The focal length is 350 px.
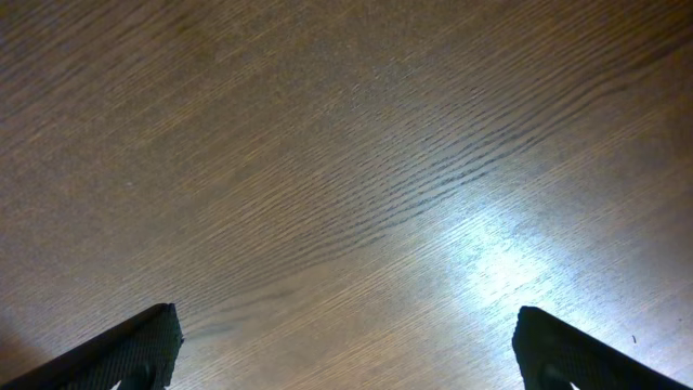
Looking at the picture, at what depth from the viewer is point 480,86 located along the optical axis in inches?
8.67

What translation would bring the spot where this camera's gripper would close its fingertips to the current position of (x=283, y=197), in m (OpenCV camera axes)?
(-0.039, -0.032, 0.133)

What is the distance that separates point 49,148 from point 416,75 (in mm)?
220

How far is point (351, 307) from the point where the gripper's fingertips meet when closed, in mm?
174

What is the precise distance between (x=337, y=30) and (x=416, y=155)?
0.090m

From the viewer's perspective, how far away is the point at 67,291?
23.1cm

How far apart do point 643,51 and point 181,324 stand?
36.2 centimetres

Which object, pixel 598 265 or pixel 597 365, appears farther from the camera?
pixel 598 265

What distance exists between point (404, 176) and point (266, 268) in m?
0.113

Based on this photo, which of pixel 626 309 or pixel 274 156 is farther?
pixel 626 309

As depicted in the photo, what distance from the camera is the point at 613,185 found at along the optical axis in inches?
10.05

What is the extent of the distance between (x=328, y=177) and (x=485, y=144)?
0.349 ft

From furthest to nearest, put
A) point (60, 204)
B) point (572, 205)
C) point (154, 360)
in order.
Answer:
point (572, 205) > point (60, 204) > point (154, 360)

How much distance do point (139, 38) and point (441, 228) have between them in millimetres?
219

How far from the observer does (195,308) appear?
246 mm

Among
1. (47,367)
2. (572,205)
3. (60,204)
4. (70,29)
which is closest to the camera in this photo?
(47,367)

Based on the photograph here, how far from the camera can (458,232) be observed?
0.826ft

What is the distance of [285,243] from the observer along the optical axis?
23.8 centimetres

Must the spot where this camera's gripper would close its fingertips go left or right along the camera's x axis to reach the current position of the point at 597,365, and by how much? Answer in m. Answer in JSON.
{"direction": "right", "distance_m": 0.047}

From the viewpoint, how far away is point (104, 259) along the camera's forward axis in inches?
8.92

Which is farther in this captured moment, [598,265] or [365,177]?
[598,265]

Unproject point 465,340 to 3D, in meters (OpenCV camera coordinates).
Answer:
(0.099, 0.120, 0.285)

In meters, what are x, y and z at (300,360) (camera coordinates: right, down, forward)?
(-0.033, 0.129, 0.271)

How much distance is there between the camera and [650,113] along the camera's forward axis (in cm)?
24.0

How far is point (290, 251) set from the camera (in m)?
0.241

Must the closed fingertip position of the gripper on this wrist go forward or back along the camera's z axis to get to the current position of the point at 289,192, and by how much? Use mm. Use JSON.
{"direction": "forward", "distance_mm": 132}

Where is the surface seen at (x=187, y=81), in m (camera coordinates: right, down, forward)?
(-0.089, -0.064, 0.199)
